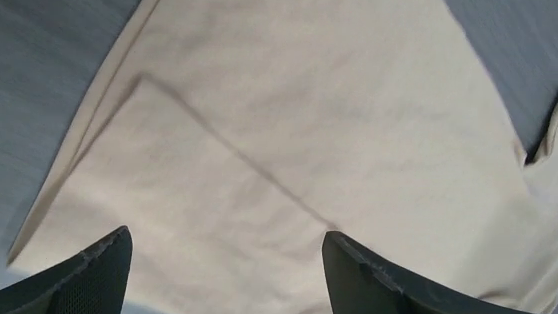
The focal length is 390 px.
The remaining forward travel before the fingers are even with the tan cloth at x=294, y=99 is 14.0 centimetres.
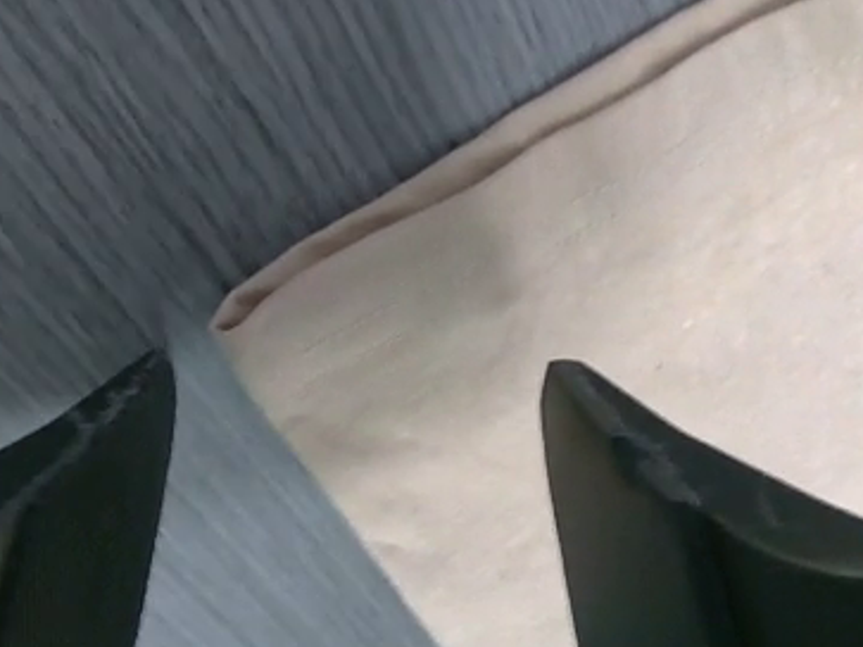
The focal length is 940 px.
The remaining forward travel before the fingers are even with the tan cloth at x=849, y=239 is 4.1 centimetres.
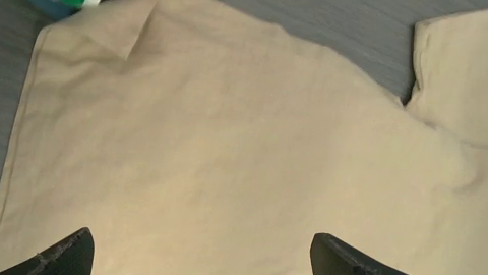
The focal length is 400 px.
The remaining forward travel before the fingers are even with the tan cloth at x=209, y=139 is 20.6 centimetres.
